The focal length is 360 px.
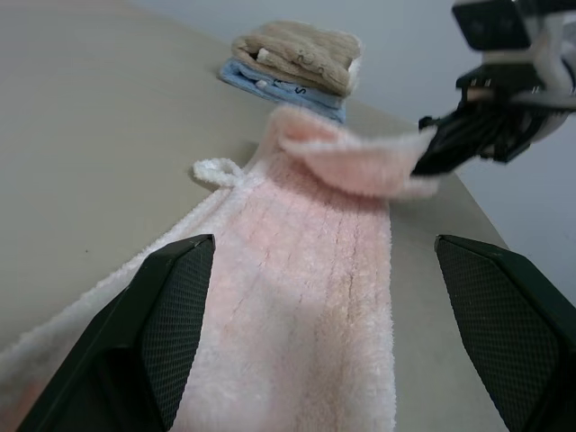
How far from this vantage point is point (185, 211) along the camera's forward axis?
183 mm

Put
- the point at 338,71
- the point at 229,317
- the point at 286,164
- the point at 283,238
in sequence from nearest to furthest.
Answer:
the point at 229,317
the point at 283,238
the point at 286,164
the point at 338,71

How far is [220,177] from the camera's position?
21.3 cm

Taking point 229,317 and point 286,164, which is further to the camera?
point 286,164

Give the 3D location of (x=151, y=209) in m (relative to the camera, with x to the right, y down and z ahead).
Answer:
(-0.067, -0.004, 0.175)

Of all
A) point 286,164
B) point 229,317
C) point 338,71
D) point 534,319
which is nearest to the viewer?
point 534,319

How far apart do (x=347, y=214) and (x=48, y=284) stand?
16.7 centimetres

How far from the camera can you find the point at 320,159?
0.808ft

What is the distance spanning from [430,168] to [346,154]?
54mm

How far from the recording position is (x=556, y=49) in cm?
20.7

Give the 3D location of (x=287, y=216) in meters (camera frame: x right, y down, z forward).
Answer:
(0.000, -0.001, 0.207)

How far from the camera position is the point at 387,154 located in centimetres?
22.8

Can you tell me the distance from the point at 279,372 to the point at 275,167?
153 mm

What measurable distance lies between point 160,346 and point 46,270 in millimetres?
89

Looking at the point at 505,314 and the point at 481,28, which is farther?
the point at 481,28

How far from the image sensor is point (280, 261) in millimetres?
172

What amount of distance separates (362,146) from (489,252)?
16.3 cm

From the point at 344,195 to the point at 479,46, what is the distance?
0.13 m

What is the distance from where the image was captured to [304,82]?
1.428ft

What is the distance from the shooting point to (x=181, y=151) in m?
0.23

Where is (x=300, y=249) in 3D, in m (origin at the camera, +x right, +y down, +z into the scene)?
(0.006, 0.017, 0.185)

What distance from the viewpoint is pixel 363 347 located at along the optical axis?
147 millimetres

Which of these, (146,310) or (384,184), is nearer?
(146,310)
